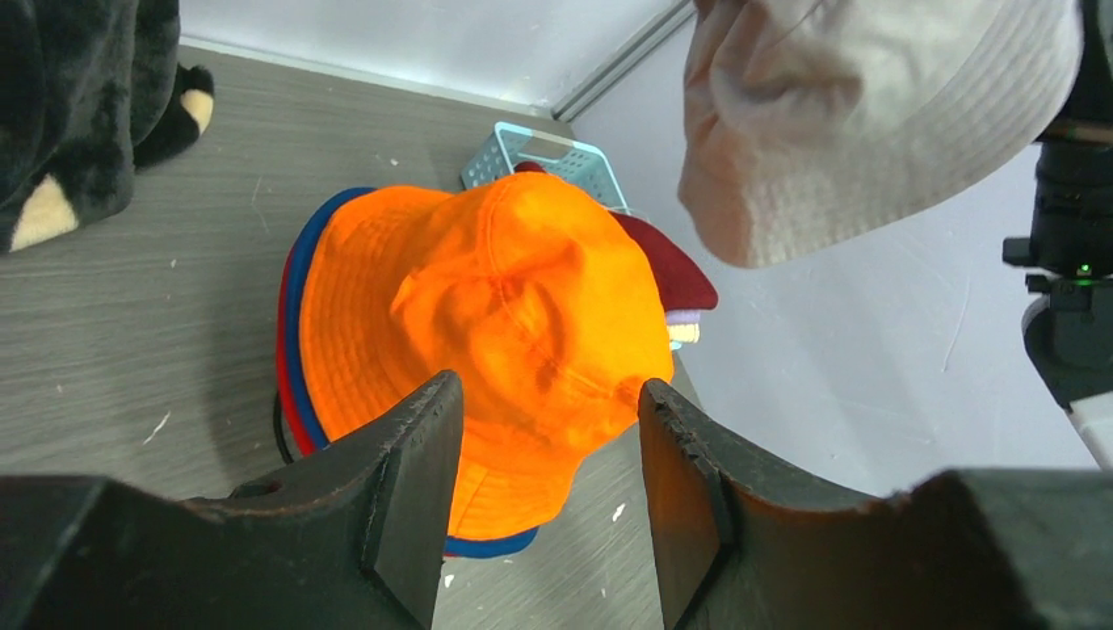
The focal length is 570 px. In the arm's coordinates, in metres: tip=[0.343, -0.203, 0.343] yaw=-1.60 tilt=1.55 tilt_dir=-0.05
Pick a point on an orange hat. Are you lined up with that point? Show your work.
Orange hat: pixel (484, 282)
Going straight down, the gripper lands at: (195, 594)
Offset right in the image: about 0.030 m
Offset up in the image: about 0.109 m
Image right, in the arm's axes = (cos(yaw), sin(yaw)) = (cos(-1.60), sin(-1.60)) = (-0.029, -1.000)
Image up, in the arm's axes = (-sin(yaw), cos(yaw)) = (1.000, -0.029)
Move = offset right * image right + offset up * image up = 0.030 * (-0.029, -1.000) + 0.109 * (1.000, -0.029) = (0.108, -0.033) m
New position = tip + move = (0.343, -0.203) + (0.108, -0.033) = (0.451, -0.236) m
Length of the move = sqrt(0.108^2 + (-0.033)^2) = 0.113 m
Lined up (within 0.02 m)? 0.113 >= 0.02, so no
